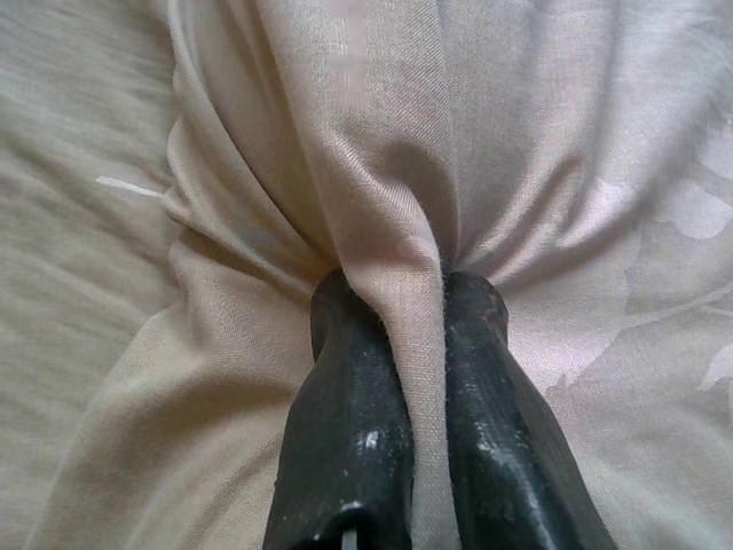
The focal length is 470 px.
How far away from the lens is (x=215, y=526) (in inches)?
3.76

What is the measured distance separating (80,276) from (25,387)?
2.9 cm

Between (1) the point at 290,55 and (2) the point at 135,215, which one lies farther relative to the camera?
(2) the point at 135,215

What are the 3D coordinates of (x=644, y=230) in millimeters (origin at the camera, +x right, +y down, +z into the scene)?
(64, -11, 108)

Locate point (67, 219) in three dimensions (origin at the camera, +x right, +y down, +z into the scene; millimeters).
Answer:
(-82, -15, 124)

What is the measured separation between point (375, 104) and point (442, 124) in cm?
1.1

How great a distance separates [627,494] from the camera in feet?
0.30

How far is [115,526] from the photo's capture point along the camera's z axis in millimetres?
99

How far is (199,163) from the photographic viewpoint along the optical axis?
114mm

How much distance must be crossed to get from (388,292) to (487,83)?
47mm

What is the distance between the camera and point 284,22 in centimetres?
6.7

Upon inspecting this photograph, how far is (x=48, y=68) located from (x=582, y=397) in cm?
16.6

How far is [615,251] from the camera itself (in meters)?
0.11

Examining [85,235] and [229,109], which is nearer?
[229,109]

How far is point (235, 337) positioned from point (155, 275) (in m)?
0.03

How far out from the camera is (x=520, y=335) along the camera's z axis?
10.2 cm

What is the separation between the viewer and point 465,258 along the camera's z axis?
0.289 ft

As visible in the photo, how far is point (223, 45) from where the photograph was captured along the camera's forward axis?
0.09 m

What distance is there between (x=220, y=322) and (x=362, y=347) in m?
0.05

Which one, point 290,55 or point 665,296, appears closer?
point 290,55

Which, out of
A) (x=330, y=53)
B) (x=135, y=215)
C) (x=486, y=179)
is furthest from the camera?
(x=135, y=215)

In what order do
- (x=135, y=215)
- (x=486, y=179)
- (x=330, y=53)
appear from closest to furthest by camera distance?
1. (x=330, y=53)
2. (x=486, y=179)
3. (x=135, y=215)

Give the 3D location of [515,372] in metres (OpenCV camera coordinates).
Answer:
(0.019, 0.013, 0.061)
